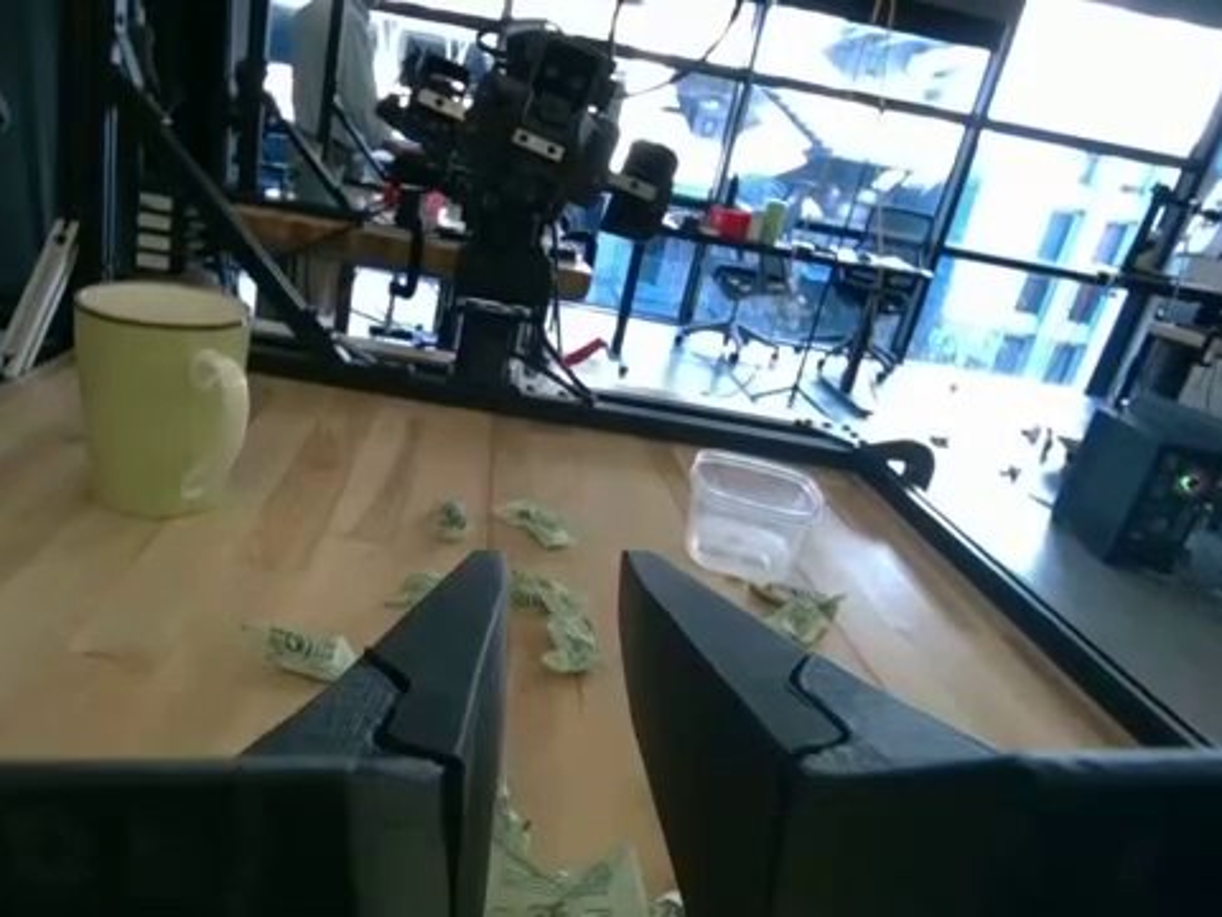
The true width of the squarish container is 2.9 inches.
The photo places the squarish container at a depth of 20.8 inches.
